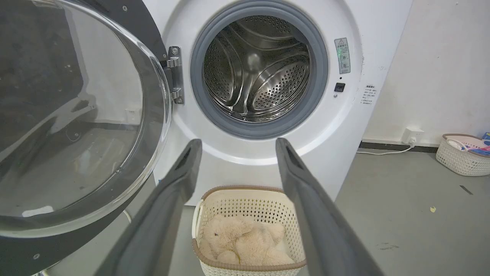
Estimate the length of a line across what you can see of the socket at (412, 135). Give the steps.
Actual size ≈ 11.4 cm
Opposite edges: (403, 132), (421, 139)
Apparent size = √((421 - 403)² + (139 - 132)²) = 19 px
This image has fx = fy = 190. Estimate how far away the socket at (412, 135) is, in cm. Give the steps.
Distance = focal length · actual size / apparent size = 190 · 11.4 / 19 = 114.0 cm
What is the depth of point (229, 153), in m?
0.560
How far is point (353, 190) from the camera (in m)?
0.821
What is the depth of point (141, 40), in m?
0.325
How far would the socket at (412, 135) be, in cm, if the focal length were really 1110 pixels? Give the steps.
Distance = focal length · actual size / apparent size = 1110 · 11.4 / 19 = 666.0 cm
